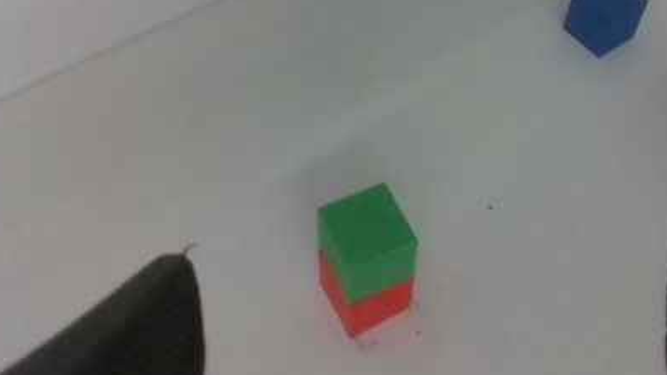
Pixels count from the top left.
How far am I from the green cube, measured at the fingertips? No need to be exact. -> 37cm.
